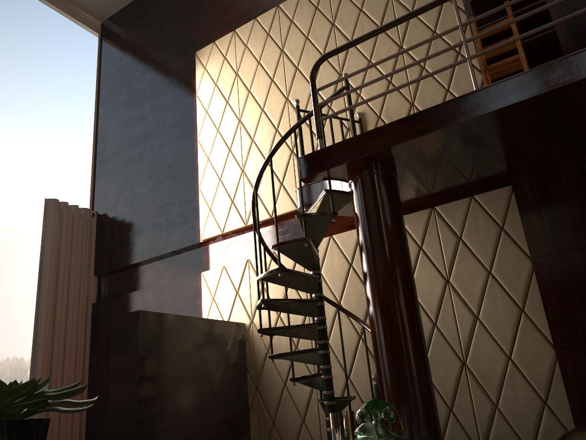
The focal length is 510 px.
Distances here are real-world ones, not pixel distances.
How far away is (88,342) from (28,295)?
3.35ft

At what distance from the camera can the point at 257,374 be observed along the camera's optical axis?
4.44 metres

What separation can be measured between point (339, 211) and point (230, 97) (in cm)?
223

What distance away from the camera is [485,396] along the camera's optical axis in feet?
11.2

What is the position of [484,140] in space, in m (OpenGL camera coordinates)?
(1.17, 0.49, -3.08)

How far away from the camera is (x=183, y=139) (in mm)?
5809

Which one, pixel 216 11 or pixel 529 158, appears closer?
pixel 529 158

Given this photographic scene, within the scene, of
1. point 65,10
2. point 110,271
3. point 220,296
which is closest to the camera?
point 220,296

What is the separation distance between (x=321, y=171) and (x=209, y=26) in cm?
361

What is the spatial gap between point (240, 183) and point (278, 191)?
0.50 m

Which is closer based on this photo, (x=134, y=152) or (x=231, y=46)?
(x=231, y=46)

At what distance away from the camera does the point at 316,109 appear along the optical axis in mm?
3498

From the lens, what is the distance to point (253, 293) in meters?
4.68

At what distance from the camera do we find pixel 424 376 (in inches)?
111

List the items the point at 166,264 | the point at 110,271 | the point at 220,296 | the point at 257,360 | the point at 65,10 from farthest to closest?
the point at 65,10, the point at 110,271, the point at 166,264, the point at 220,296, the point at 257,360

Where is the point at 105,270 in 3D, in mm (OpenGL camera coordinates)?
(-2219, -593, -6010)

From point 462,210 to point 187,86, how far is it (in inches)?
144

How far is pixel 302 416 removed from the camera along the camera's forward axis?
4106 mm

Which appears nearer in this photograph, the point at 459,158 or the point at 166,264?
the point at 459,158

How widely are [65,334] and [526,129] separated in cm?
503

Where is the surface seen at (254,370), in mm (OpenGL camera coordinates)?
(-335, -1324, -4472)

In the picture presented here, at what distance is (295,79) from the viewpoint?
5.05 metres

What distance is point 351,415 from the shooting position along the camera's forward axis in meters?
1.86
